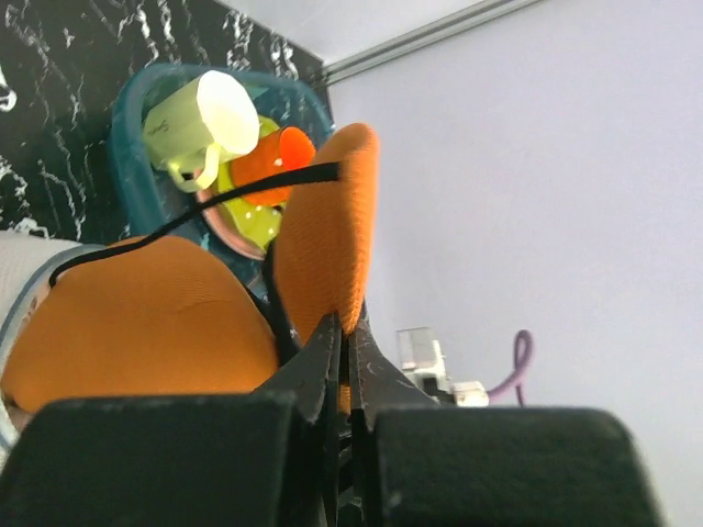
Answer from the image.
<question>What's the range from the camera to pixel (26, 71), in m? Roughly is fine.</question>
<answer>around 0.38m</answer>
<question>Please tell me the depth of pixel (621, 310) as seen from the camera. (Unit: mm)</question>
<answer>around 702mm</answer>
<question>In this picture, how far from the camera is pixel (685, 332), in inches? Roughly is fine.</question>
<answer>around 26in</answer>
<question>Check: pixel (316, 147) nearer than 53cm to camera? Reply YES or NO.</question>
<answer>NO</answer>
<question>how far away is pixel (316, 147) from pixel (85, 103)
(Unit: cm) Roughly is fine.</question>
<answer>around 33cm</answer>
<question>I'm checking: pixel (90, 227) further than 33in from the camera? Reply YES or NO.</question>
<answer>NO</answer>
